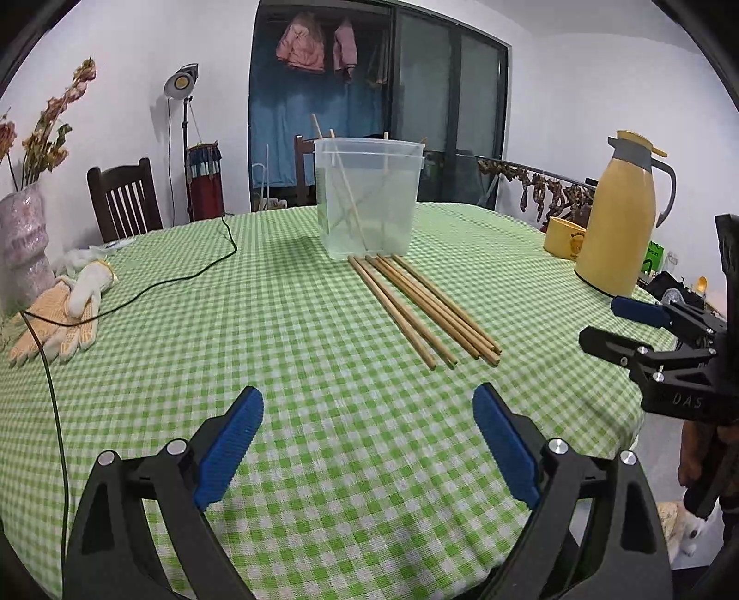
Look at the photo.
1. Who is nearer to the camera, the surface at (457, 205) or the surface at (163, 318)?
The surface at (163, 318), I think.
2. How far into the scene is the surface at (300, 99), counting from the camera in centimetres? Roughly is fine.
It's 242 centimeters away.
3. I need the actual distance from the surface at (163, 318) to the surface at (457, 205), not the on-screen one. Report lengths in centimetres. Roughly is fine.
It comes to 88 centimeters.
4. Tell me the depth offset from the surface at (182, 399) to the surface at (244, 281). Report lengths in centimetres. Roughly is fine.
Around 16 centimeters deeper.
